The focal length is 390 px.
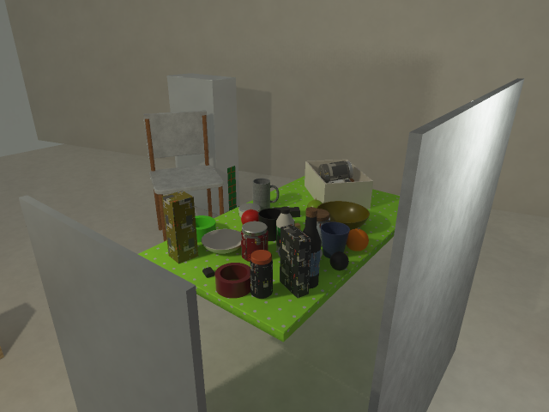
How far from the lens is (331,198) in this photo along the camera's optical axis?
1.554 m

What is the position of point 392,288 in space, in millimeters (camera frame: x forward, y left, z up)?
(695, -210, -147)

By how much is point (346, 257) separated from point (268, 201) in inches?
20.05

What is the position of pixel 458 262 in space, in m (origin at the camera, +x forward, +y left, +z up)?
(1.194, -0.562, -0.172)

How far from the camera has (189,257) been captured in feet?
4.028

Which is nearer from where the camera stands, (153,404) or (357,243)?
(153,404)

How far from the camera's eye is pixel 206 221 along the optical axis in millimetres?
1402

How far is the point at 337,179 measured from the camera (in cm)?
163.6

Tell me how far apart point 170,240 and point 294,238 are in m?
0.429

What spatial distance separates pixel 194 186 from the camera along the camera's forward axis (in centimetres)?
246.0

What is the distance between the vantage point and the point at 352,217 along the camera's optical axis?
148.5cm

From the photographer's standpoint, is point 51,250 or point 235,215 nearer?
point 51,250

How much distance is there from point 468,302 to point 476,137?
1.529m

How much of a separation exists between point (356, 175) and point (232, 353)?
981 mm

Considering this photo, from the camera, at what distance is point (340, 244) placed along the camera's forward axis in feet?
3.987

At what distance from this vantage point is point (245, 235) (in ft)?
3.906

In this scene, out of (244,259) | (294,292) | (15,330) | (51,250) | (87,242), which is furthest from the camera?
(15,330)
